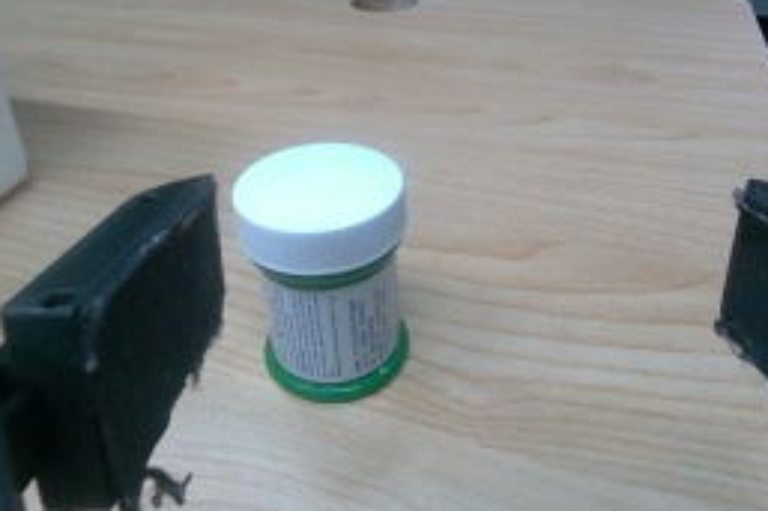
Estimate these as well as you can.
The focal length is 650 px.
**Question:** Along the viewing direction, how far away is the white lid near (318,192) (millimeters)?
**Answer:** Approximately 151 mm.

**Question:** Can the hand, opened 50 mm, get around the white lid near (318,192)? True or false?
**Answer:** true

